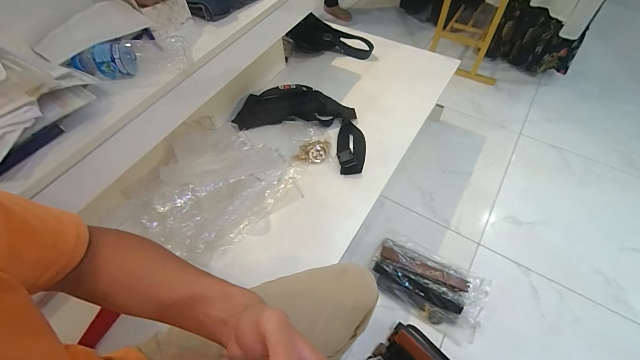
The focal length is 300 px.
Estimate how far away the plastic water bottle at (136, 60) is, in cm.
58.3
